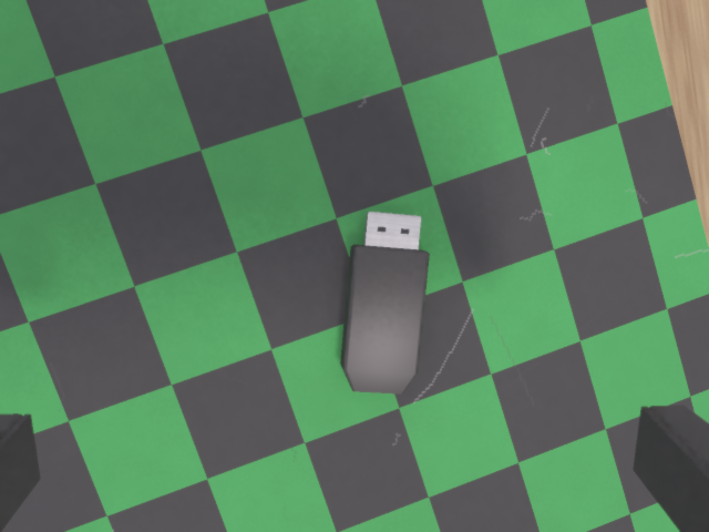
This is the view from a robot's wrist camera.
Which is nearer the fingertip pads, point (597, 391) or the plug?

plug

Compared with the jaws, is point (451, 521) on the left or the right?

right

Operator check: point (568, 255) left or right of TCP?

right

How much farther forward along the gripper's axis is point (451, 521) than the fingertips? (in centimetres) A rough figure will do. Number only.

6

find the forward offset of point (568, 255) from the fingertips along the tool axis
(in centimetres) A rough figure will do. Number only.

8

